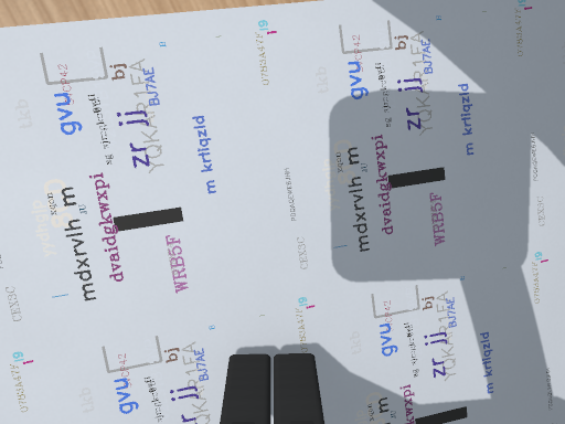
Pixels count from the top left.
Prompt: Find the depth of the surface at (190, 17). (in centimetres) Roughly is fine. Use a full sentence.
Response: From the look of it, the surface at (190, 17) is 8cm from the camera.

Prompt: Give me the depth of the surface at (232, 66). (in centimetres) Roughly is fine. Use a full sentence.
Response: The z-distance from the camera to the surface at (232, 66) is 8cm.

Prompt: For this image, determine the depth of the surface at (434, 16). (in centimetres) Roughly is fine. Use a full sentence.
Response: The camera sees the surface at (434, 16) at a depth of 8cm.

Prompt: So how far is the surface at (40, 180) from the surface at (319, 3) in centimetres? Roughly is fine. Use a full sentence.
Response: As the crow flies, the surface at (40, 180) to the surface at (319, 3) is 7cm.

